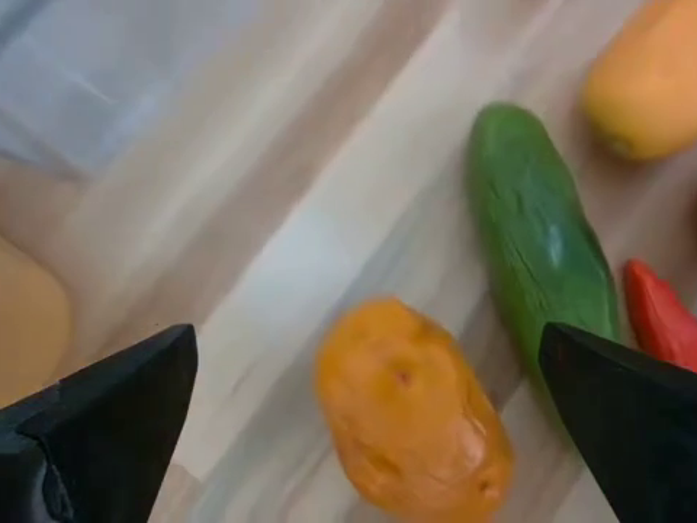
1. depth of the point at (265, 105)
23.4 centimetres
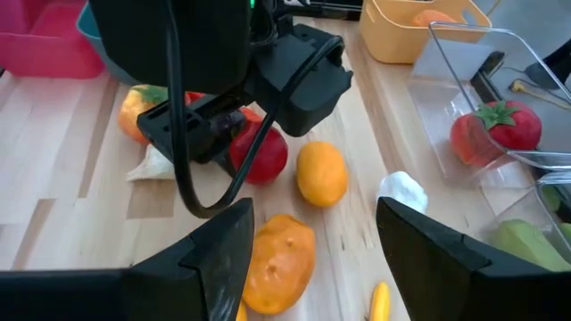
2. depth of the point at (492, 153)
31.6 centimetres
